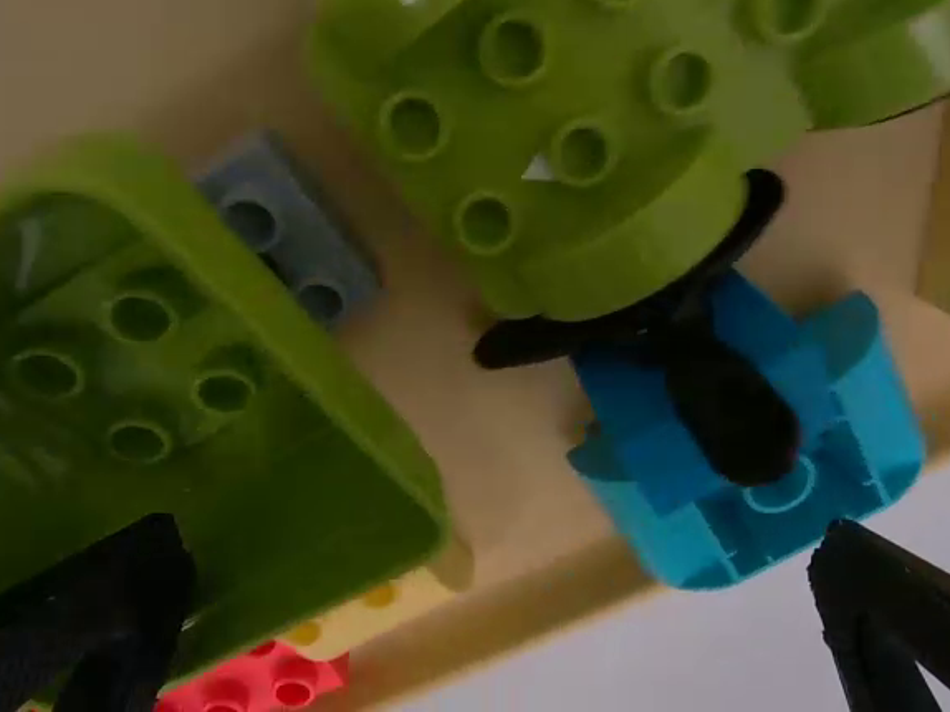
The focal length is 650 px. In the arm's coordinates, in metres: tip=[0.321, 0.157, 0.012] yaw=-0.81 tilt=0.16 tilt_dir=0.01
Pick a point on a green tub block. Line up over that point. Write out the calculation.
Green tub block: pixel (302, 466)
Spot straight below the gripper: (478, 435)
Error right in the image ≈ -0.030 m
Error up in the image ≈ 0.008 m (measured parallel to the ground, though from here the point appears below the landing spot)
Image right, in the arm's axes = (cos(yaw), sin(yaw)) = (cos(-0.81), sin(-0.81)) = (0.689, -0.724)
Image up, in the arm's axes = (-sin(yaw), cos(yaw)) = (0.724, 0.689)
Move = error right × image right + error up × image up = -0.030 × (0.689, -0.724) + 0.008 × (0.724, 0.689) = (-0.015, 0.027) m
New position = tip + move = (0.321, 0.157) + (-0.015, 0.027) = (0.306, 0.184) m
Length of the move = √((-0.015)² + 0.027²) = 0.031 m
Lined up to begin with (within 0.02 m)? 0.031 ≥ 0.02, so no
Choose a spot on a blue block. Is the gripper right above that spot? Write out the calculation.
Blue block: pixel (641, 434)
Spot straight below the gripper: (478, 435)
Error right in the image ≈ 0.021 m
Error up in the image ≈ 0.017 m
Image right, in the arm's axes = (cos(yaw), sin(yaw)) = (cos(-0.81), sin(-0.81)) = (0.689, -0.724)
Image up, in the arm's axes = (-sin(yaw), cos(yaw)) = (0.724, 0.689)
Move = error right × image right + error up × image up = 0.021 × (0.689, -0.724) + 0.017 × (0.724, 0.689) = (0.027, -0.003) m
New position = tip + move = (0.321, 0.157) + (0.027, -0.003) = (0.348, 0.154) m
Length of the move = √(0.027² + (-0.003)²) = 0.027 m
Lined up (within 0.02 m)? 0.027 ≥ 0.02, so no
